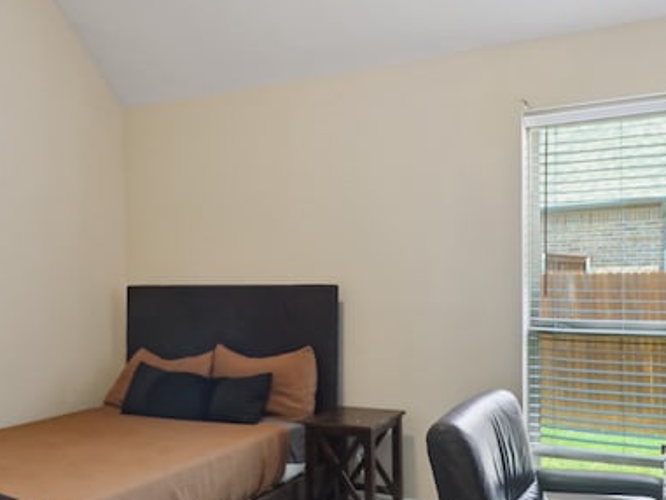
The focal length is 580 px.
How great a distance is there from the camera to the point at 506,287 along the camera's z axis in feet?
9.85

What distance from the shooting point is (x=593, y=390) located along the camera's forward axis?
9.14 feet

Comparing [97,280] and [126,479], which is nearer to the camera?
[126,479]

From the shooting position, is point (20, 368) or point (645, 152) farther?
point (20, 368)

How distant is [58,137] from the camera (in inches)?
154

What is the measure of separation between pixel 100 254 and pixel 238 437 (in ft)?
6.20

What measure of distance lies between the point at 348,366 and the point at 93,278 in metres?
1.85

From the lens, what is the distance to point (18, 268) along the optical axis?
142 inches

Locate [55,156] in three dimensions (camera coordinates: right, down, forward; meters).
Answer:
(-1.69, -0.56, 3.87)

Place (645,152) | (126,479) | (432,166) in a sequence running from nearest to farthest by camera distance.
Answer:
(126,479), (645,152), (432,166)

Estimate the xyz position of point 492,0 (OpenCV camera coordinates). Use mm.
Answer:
(793, -1222, 2920)

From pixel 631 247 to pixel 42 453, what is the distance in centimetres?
290

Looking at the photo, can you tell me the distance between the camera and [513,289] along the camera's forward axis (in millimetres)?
2984

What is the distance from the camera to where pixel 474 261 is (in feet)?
10.2

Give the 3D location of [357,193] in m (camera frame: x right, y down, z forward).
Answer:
(0.15, -0.33, 3.48)

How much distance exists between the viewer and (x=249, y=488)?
2745 mm

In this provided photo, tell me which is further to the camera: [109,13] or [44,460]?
[109,13]

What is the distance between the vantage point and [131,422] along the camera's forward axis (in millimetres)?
3277

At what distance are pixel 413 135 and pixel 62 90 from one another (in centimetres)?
223

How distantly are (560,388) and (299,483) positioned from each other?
1.47 metres

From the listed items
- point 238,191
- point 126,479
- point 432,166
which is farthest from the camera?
point 238,191

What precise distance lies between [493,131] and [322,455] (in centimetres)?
197

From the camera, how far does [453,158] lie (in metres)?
3.20
